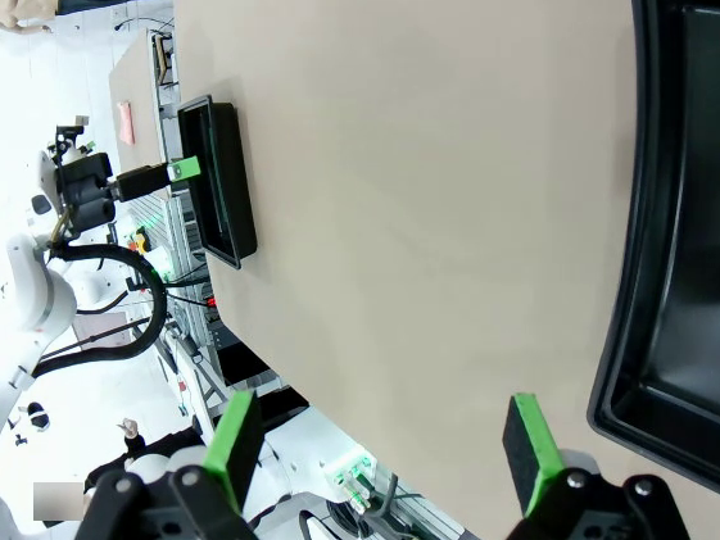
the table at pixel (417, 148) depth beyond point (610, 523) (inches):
7.3
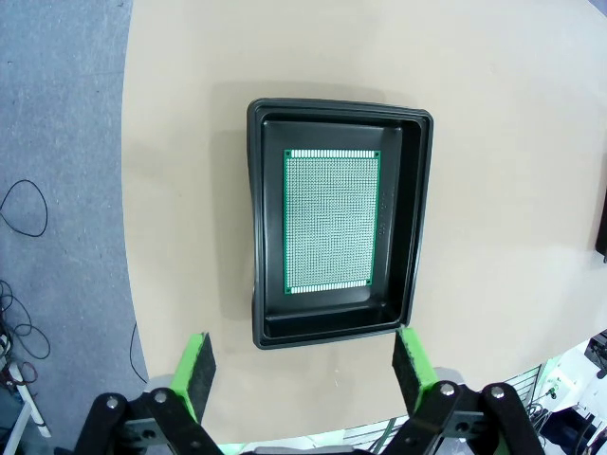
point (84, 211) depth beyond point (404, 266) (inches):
28.5
